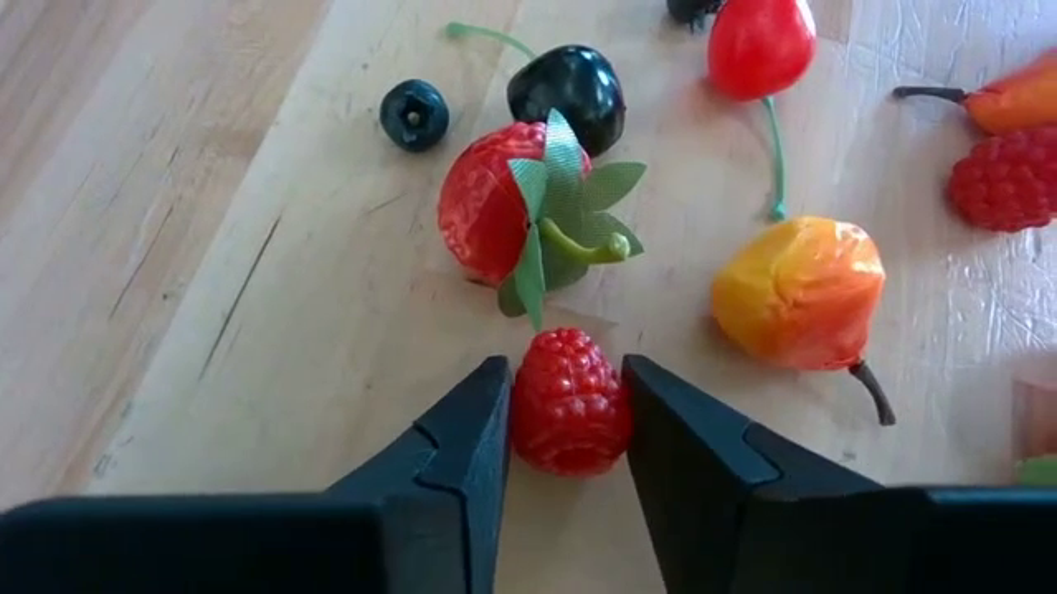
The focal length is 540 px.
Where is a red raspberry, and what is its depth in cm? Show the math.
Pixel: (568, 401)
Opposite edges: (571, 327), (571, 476)
Span in pixels = 476 - 327 = 149 px
Real span ≈ 2.7 cm
Distance = focal length * real span / span in pixels = 540 * 2.7 / 149 = 9.8 cm
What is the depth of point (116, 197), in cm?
11.7
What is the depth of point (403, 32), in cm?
13.4
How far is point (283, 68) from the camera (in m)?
0.129
